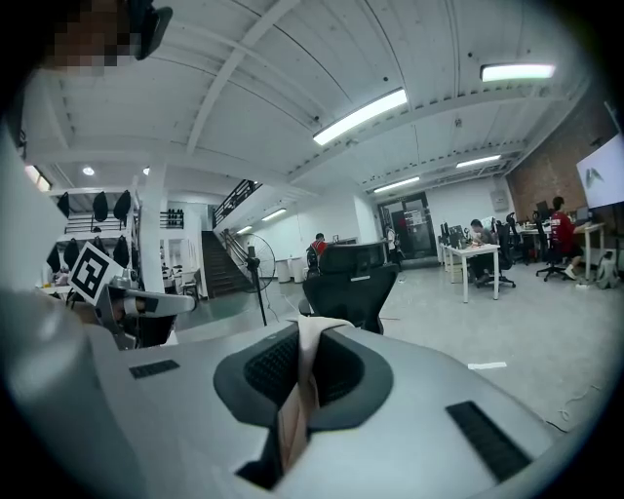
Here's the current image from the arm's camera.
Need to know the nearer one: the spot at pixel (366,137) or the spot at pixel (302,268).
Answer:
the spot at pixel (366,137)
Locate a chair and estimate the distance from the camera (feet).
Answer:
(351,283), 2.4 feet
